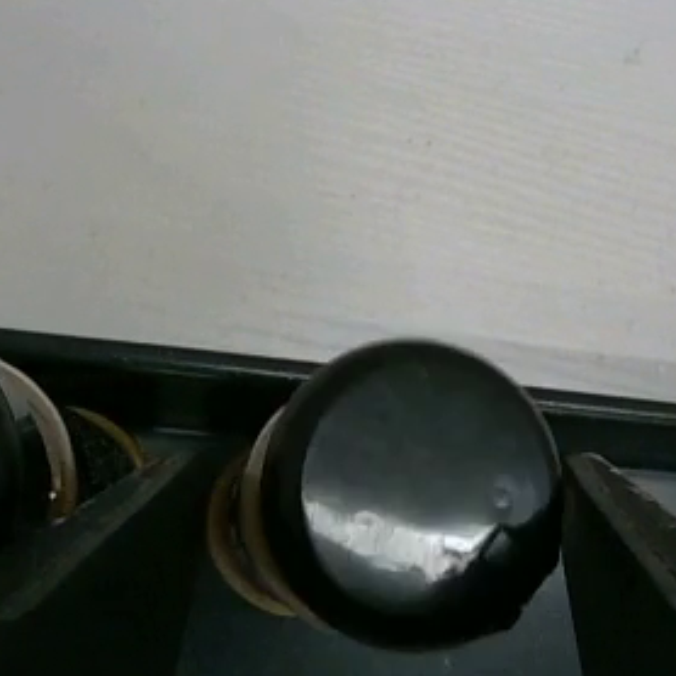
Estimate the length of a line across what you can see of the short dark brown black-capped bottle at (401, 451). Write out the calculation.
True size ≈ 3.9 cm
Endpoints: (401, 341), (401, 650)
Size in the image = 650 − 341 = 309 px
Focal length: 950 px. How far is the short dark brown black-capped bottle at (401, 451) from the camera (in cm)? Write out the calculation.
Depth = focal length × true size ÷ size in the image = 950 × 3.9 ÷ 309 = 12.0 cm
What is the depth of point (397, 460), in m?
0.120
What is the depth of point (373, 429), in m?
0.120
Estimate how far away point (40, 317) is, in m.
0.211
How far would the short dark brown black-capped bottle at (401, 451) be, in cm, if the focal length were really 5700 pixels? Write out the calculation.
Depth = focal length × true size ÷ size in the image = 5700 × 3.9 ÷ 309 = 71.9 cm
